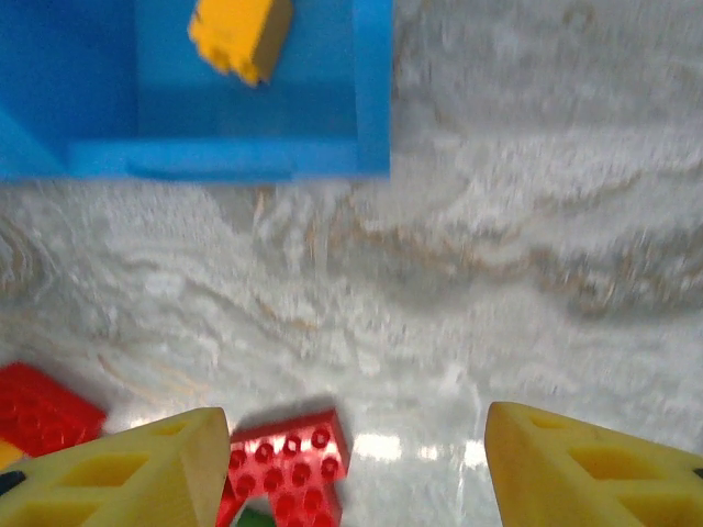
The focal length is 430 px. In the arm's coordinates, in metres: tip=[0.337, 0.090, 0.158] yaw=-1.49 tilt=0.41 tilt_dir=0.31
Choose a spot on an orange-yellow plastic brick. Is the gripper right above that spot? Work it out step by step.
Orange-yellow plastic brick: pixel (237, 35)
Spot straight below the gripper: (382, 317)
Error right in the picture: about -0.060 m
Error up in the picture: about 0.135 m
Picture right, in the arm's axes = (cos(yaw), sin(yaw)) = (cos(-1.49), sin(-1.49)) = (0.081, -0.997)
Picture up, in the arm's axes = (-sin(yaw), cos(yaw)) = (0.997, 0.081)
Move = error right * picture right + error up * picture up = -0.060 * (0.081, -0.997) + 0.135 * (0.997, 0.081) = (0.130, 0.071) m
Target = tip + move = (0.337, 0.090) + (0.130, 0.071) = (0.467, 0.161) m
Length of the move = sqrt(0.130^2 + 0.071^2) = 0.148 m
Lined up (within 0.02 m)? 0.148 >= 0.02, so no
